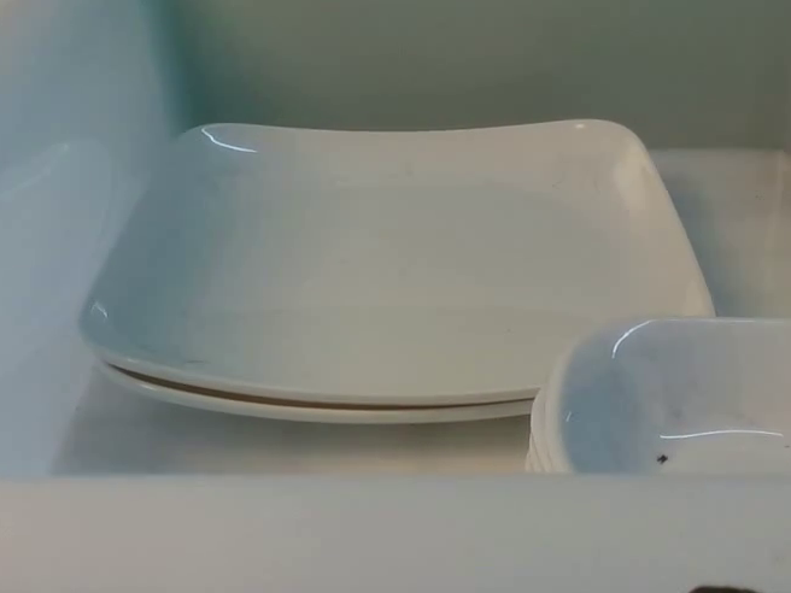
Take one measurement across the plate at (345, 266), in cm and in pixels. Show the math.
Real size ≈ 24.1 cm
Edges: (103, 268), (696, 260)
Size in the image = √((696 − 103)² + (268 − 260)²) = 593 px
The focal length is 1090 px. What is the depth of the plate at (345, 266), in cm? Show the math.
Depth = focal length × real size / size in the image = 1090 × 24.1 / 593 = 44.3 cm
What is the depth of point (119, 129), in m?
0.479
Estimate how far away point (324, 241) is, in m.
0.491
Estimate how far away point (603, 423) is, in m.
0.301
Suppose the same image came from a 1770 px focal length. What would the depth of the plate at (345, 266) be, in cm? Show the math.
Depth = focal length × real size / size in the image = 1770 × 24.1 / 593 = 71.9 cm
